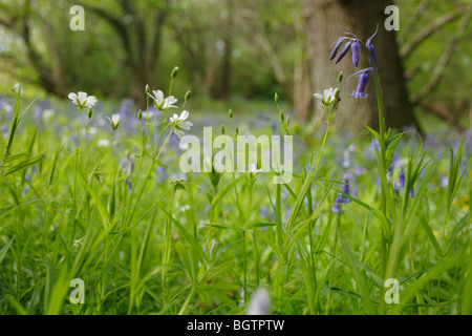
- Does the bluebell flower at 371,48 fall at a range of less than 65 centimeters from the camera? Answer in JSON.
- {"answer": true}
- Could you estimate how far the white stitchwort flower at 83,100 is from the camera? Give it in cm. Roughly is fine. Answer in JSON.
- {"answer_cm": 41}
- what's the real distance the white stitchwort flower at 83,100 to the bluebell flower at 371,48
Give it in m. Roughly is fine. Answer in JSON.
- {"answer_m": 0.22}
